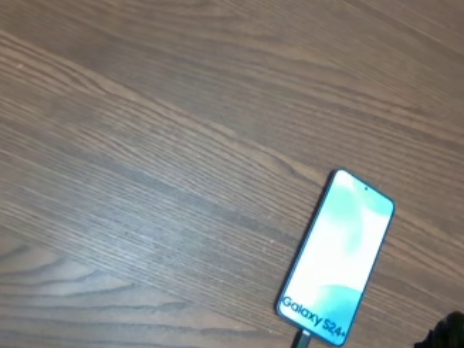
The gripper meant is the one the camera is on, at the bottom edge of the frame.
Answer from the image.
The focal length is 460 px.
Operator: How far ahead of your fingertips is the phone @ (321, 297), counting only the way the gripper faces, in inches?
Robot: I'd say 10.3in.
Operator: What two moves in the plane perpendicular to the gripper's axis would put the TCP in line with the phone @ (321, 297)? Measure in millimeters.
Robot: Shift 132mm to the right and 212mm down.
